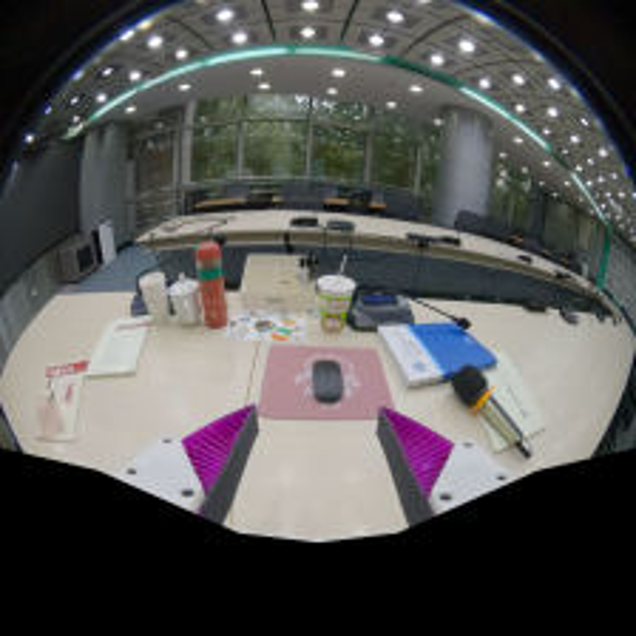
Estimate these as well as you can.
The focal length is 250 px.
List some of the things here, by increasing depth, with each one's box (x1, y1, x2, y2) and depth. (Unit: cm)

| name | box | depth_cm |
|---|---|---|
| black conference microphone | [451, 366, 534, 460] | 42.5 |
| black computer mouse | [312, 361, 344, 403] | 46.9 |
| red mouse pad | [258, 346, 392, 420] | 48.2 |
| white paper booklet | [85, 315, 150, 375] | 50.8 |
| red thermos bottle | [196, 241, 227, 329] | 53.2 |
| white paper cup | [139, 273, 170, 327] | 53.6 |
| blue book | [378, 324, 497, 386] | 55.8 |
| white ceramic mug | [170, 273, 202, 327] | 56.6 |
| white paper cup | [318, 275, 355, 332] | 56.9 |
| colorful sticker sheet | [224, 309, 307, 344] | 65.5 |
| beige storage box | [238, 253, 315, 312] | 75.1 |
| black microphone | [406, 233, 463, 247] | 170.1 |

